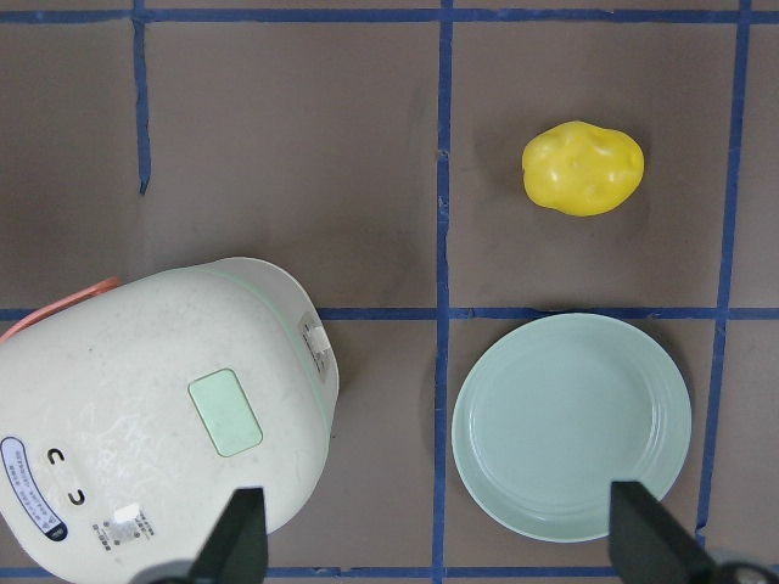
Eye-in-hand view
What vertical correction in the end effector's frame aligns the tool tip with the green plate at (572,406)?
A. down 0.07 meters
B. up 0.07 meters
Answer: A
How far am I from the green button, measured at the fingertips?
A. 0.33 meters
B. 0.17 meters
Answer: B
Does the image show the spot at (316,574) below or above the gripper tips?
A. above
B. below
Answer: B
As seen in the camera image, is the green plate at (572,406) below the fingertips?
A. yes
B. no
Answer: B
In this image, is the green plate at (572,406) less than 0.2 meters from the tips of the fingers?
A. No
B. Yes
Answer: A
